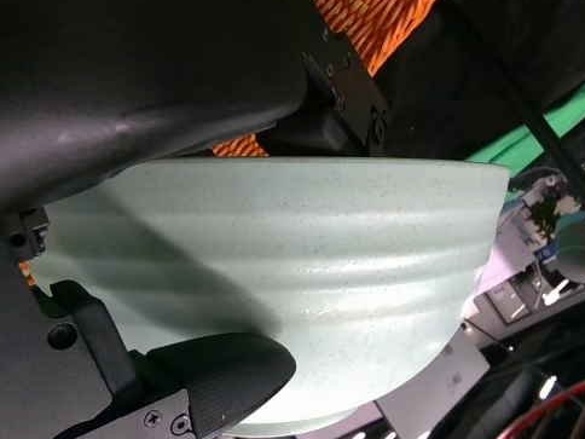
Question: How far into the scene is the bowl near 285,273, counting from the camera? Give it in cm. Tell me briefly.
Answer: 9.8 centimeters.

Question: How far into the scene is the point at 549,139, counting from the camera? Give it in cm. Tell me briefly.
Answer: 59.4 centimeters.

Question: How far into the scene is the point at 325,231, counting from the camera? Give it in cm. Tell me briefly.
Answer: 9.6 centimeters.

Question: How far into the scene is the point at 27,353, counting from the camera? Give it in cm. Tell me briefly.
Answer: 6.4 centimeters.

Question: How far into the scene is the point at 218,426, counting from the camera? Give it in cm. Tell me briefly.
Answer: 8.2 centimeters.

